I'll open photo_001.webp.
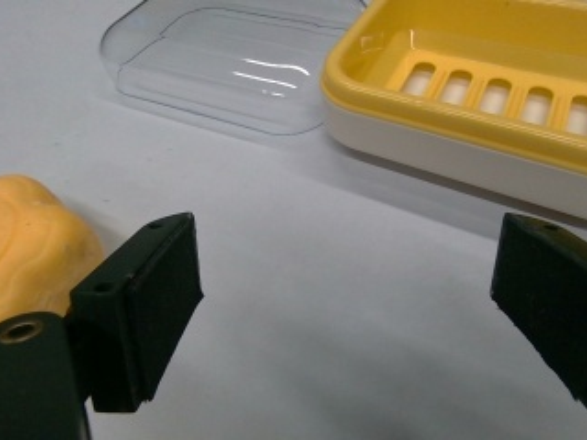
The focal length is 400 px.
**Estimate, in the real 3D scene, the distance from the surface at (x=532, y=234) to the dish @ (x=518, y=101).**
About 10.9 centimetres apart.

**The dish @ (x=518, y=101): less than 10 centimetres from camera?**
Nope

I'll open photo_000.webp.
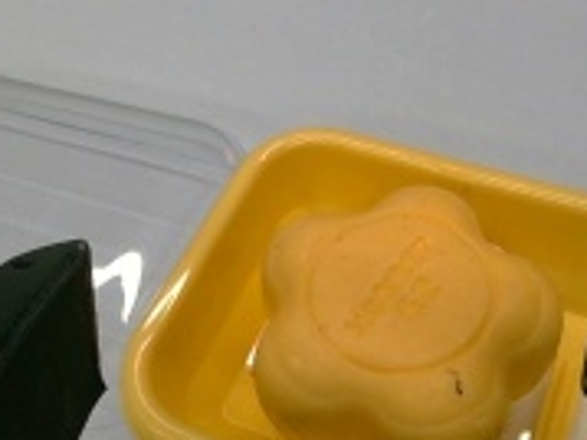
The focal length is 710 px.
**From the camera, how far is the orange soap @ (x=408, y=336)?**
Roughly 13.7 centimetres.

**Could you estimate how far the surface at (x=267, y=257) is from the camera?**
I'd say 15.7 centimetres.

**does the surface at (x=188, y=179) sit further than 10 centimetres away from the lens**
Yep

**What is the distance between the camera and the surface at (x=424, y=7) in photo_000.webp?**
Depth: 26.6 centimetres.

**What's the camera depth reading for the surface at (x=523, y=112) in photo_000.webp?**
23.1 centimetres from the camera.

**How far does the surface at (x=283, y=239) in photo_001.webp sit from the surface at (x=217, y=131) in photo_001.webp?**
Close to 7.2 centimetres.

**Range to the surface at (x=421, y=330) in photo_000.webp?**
About 13.7 centimetres.

